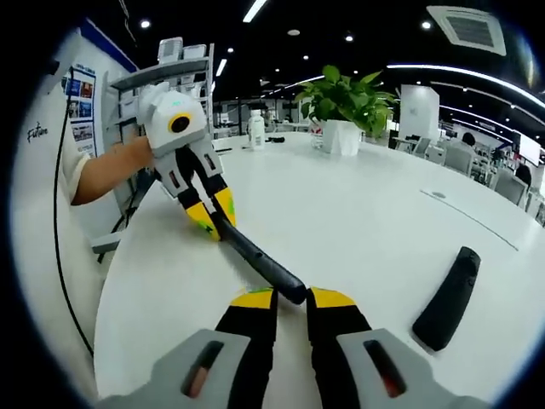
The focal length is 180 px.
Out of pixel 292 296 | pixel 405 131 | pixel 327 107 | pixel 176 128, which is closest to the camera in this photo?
pixel 292 296

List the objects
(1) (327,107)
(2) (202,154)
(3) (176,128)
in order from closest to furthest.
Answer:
(3) (176,128)
(2) (202,154)
(1) (327,107)

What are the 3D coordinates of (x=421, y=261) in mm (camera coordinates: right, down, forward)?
(144, 57, 149)

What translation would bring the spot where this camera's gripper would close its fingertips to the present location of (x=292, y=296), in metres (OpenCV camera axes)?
(-0.008, 0.004, -0.017)

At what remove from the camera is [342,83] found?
1.583 feet

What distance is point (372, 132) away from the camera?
52.2cm

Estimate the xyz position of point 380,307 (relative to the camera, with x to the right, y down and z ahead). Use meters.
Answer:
(0.072, 0.077, 0.111)

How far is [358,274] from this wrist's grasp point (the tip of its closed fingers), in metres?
0.054

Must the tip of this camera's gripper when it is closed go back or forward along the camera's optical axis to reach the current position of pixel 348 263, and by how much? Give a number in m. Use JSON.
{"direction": "forward", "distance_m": 0.030}

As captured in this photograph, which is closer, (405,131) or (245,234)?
(245,234)

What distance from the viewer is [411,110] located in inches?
148.00

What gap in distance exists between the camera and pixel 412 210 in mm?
249

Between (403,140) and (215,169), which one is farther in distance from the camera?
(403,140)

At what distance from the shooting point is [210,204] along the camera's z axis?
0.266 meters

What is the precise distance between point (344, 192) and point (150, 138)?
1.012 feet

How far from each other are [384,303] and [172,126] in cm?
26.0

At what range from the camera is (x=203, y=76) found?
2474 millimetres

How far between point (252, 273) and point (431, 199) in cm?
37.1

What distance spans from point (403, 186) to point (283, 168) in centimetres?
29.8

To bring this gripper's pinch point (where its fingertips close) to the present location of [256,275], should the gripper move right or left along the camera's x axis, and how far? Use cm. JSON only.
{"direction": "left", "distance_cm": 3.8}

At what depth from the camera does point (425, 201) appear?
280 millimetres

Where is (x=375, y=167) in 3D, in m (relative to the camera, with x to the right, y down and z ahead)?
(0.265, -0.125, 0.490)

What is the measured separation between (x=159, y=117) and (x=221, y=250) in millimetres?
157

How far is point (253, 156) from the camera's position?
0.592 m

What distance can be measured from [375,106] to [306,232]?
1.802ft

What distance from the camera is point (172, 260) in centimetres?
15.4
